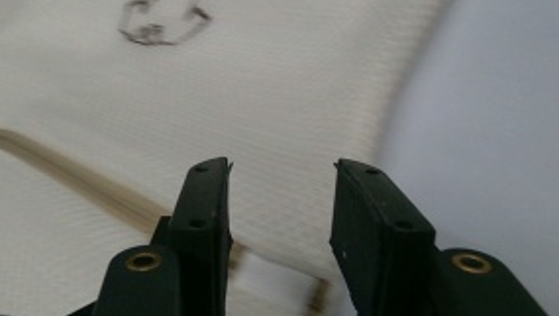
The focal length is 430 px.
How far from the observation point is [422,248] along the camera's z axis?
0.074 metres

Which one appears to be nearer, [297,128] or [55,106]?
[297,128]

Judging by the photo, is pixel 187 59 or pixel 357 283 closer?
pixel 357 283

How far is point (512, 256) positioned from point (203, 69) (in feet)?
0.498

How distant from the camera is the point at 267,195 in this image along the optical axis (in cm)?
16.0

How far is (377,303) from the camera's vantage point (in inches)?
3.09

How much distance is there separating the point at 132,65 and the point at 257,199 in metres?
0.117

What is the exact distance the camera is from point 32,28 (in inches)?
10.66

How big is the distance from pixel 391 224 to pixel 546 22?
0.518 feet

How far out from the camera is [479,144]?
158 millimetres

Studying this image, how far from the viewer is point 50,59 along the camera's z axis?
246 mm

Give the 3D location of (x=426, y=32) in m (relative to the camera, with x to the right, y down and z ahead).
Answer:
(0.064, -0.055, 0.194)

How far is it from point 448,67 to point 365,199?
118 millimetres

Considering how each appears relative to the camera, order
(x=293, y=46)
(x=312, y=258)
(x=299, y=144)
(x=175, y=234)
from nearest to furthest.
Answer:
(x=175, y=234), (x=312, y=258), (x=299, y=144), (x=293, y=46)

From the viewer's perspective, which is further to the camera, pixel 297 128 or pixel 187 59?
pixel 187 59

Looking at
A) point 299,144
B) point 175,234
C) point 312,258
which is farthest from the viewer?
point 299,144

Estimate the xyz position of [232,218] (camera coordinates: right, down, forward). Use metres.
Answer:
(-0.018, 0.023, 0.156)

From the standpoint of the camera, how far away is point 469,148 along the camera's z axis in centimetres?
15.8

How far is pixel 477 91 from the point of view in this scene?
0.563ft

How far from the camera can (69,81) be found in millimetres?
229

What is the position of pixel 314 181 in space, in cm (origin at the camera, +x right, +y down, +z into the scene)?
(1.3, 0.9, 16.0)

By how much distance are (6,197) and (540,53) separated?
23.6 cm

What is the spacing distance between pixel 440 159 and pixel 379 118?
28mm
